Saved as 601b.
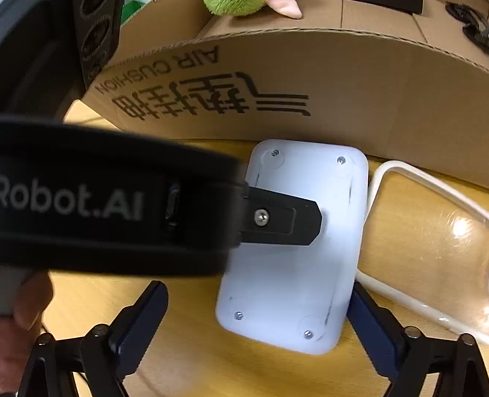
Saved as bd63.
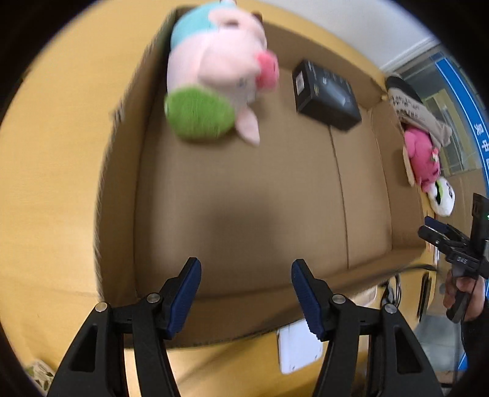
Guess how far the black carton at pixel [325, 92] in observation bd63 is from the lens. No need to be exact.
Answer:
21 centimetres
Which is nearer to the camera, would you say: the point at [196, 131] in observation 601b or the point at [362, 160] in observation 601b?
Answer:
the point at [362, 160] in observation 601b
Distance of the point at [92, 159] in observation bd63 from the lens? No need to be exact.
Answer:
14 centimetres
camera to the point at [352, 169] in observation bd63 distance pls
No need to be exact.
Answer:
26 centimetres
